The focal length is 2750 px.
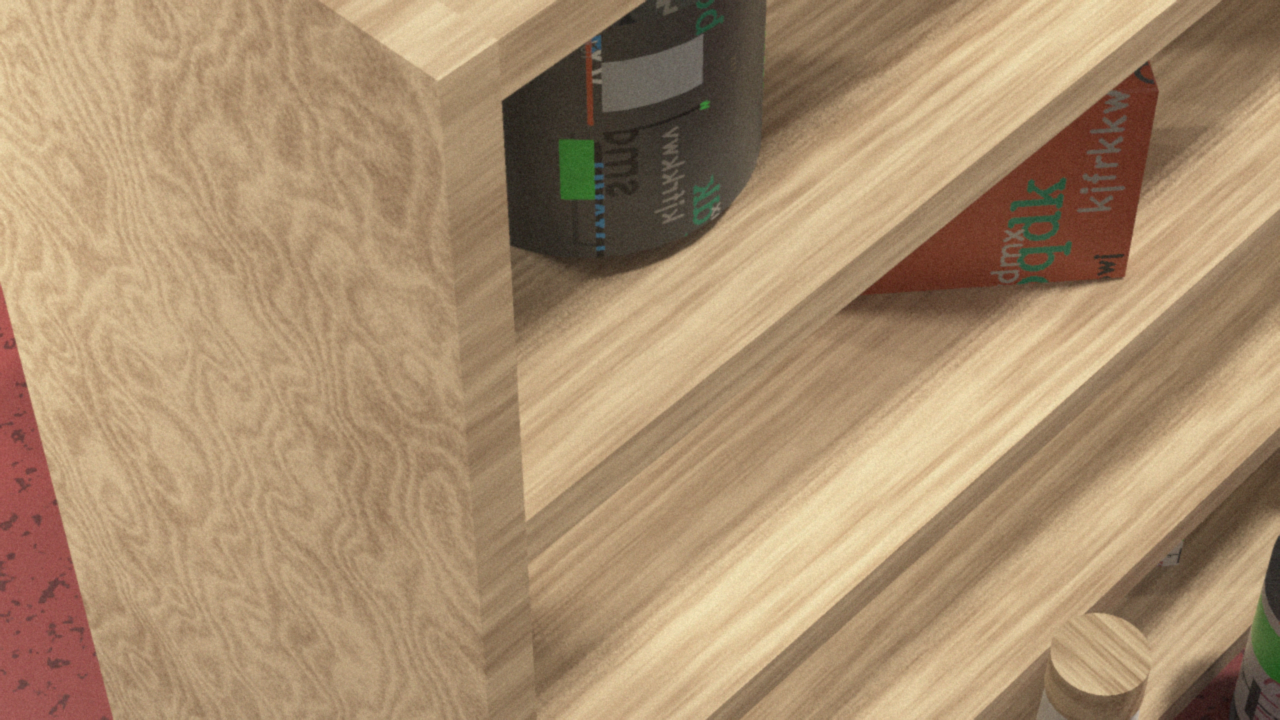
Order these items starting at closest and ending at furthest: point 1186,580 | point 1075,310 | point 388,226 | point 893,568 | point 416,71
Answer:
point 416,71 → point 388,226 → point 893,568 → point 1075,310 → point 1186,580

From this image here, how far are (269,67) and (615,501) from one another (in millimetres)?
275

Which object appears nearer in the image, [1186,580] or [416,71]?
[416,71]

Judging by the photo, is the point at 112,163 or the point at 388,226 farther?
the point at 112,163

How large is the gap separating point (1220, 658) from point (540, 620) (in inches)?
16.61

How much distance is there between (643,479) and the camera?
78.3 cm

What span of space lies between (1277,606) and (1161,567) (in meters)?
0.11

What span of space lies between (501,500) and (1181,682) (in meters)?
0.55

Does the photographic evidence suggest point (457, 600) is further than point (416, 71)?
Yes

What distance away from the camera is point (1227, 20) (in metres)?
0.91

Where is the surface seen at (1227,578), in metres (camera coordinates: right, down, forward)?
(0.236, 0.088, 1.106)

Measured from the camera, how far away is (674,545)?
0.77m

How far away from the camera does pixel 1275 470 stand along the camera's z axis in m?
1.14

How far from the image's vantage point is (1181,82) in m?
0.89

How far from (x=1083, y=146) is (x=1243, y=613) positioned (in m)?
0.36

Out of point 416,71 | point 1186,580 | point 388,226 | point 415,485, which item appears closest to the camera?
point 416,71

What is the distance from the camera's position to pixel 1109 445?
3.188ft

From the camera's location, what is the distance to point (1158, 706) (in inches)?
41.91

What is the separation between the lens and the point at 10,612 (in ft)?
3.66

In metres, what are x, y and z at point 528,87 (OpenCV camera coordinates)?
(-0.024, -0.060, 0.603)

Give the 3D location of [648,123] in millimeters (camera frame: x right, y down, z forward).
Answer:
(2, -53, 613)

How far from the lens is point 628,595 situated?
0.76 m

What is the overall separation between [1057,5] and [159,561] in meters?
0.28
